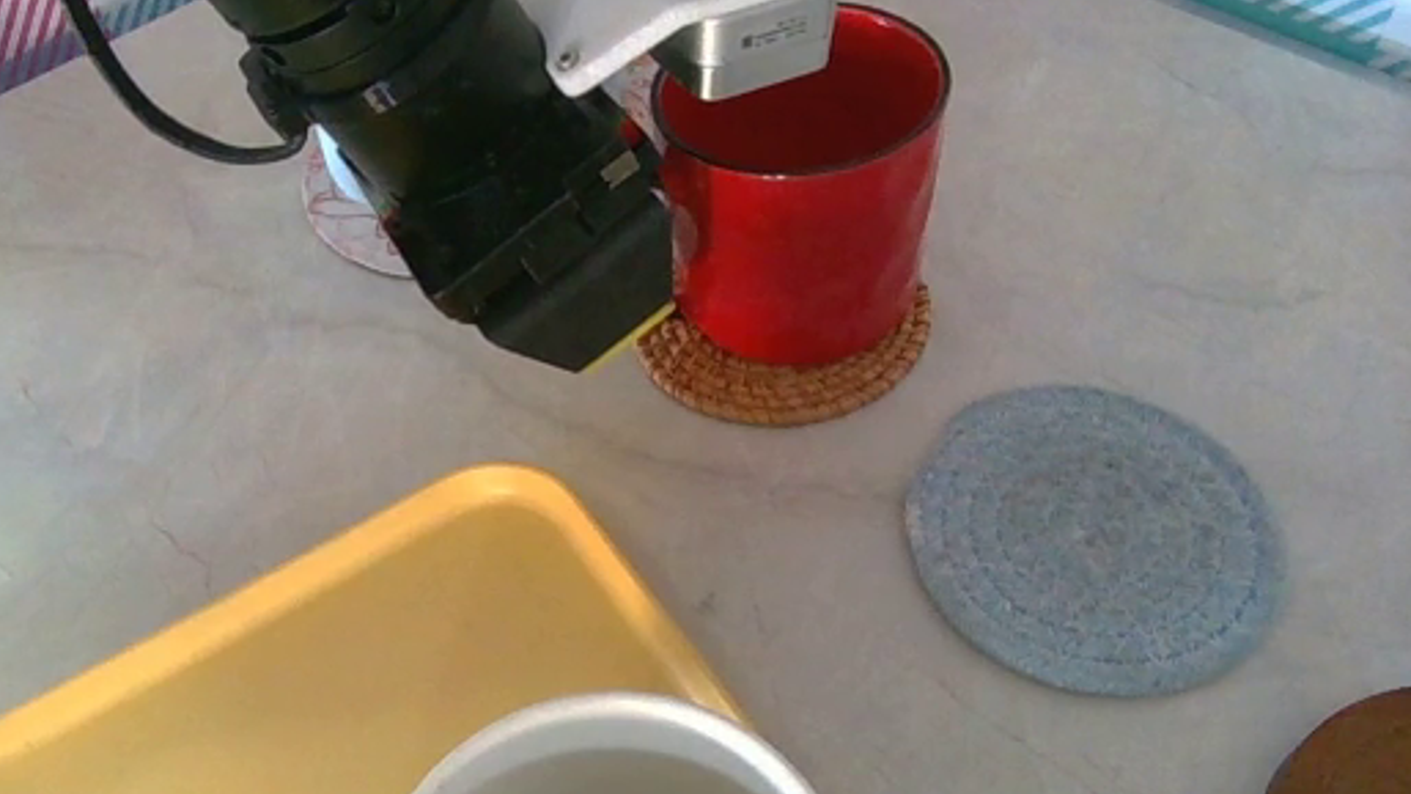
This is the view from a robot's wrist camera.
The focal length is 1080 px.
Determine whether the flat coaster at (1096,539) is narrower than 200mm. Yep
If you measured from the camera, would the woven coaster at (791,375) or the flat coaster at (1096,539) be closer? It's the flat coaster.
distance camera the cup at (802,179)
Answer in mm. Somewhere near 297mm.
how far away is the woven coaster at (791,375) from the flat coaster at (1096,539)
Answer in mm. 111mm
